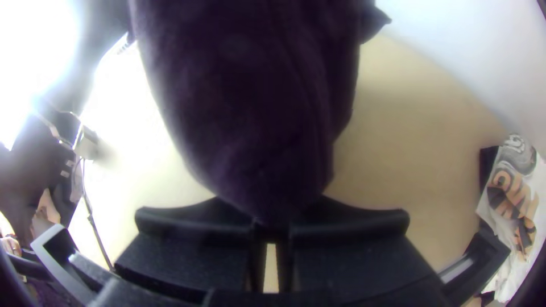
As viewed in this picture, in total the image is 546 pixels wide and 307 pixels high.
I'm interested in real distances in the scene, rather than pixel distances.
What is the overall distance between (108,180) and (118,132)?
12.0 centimetres

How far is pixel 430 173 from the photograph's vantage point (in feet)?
0.69

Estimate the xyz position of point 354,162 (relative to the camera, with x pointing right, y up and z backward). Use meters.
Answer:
(0.109, -0.043, -0.245)

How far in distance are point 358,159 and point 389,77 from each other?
0.17m

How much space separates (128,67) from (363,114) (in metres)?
0.67

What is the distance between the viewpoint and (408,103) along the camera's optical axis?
0.874 feet

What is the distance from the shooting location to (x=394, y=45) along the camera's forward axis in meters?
0.33

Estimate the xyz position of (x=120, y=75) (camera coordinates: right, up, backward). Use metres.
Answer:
(-0.508, 0.181, -0.481)

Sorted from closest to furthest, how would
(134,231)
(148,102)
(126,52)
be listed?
(134,231) < (148,102) < (126,52)

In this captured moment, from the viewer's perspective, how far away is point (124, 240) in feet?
0.79

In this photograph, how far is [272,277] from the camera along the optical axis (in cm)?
19.4

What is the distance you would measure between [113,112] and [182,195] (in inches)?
14.11

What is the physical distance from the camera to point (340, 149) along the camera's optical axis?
25.8 centimetres

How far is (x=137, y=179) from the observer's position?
0.29 m

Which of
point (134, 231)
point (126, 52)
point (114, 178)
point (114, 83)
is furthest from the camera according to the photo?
point (126, 52)

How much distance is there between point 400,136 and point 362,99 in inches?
3.37

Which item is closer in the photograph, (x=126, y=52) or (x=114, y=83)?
(x=114, y=83)

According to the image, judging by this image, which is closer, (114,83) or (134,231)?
(134,231)

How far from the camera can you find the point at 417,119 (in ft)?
0.82

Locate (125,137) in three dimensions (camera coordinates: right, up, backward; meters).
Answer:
(-0.333, -0.015, -0.346)

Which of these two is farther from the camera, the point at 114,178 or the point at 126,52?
the point at 126,52

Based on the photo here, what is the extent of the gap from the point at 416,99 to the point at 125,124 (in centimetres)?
60.5

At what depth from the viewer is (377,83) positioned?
293 mm
